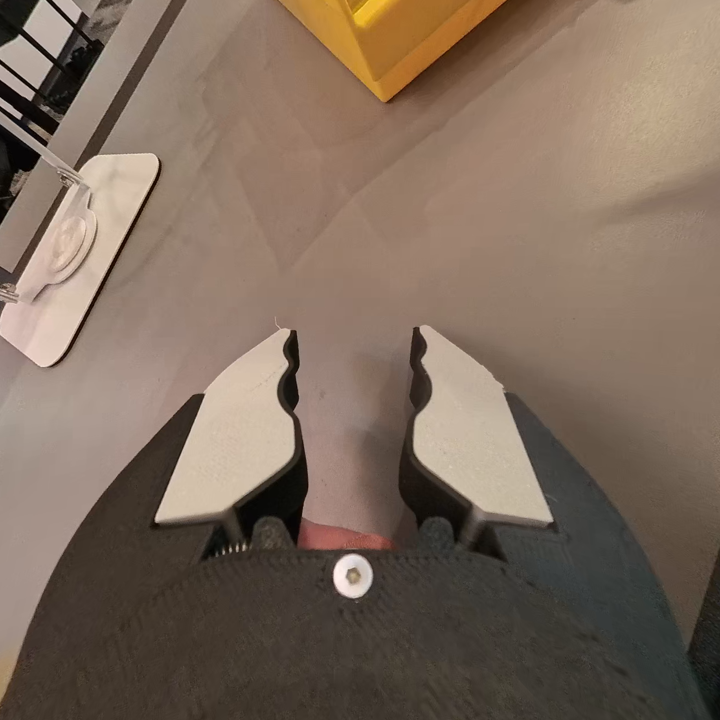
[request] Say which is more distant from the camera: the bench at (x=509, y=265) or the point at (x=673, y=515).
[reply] the bench at (x=509, y=265)
